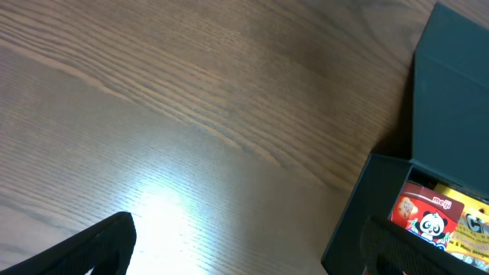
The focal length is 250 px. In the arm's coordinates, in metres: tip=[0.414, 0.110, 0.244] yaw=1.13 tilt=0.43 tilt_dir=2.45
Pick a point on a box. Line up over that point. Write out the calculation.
Box: pixel (448, 160)
Spot straight below the gripper: (224, 154)
Gap right in the picture ≈ 0.270 m
Gap up in the picture ≈ -0.001 m
Picture right, in the arm's axes = (cos(yaw), sin(yaw)) = (cos(1.13), sin(1.13)) = (0.427, 0.904)
Picture up, in the arm's axes = (-sin(yaw), cos(yaw)) = (-0.904, 0.427)
Move = gap right × picture right + gap up × picture up = 0.270 × (0.427, 0.904) + (-0.001) × (-0.904, 0.427) = (0.116, 0.244) m
Goal = tip + move = (0.414, 0.110) + (0.116, 0.244) = (0.530, 0.354) m
Length of the move = √(0.116² + 0.244²) = 0.270 m
Lined up before moving (within 0.02 m)? 0.270 ≥ 0.02, so no
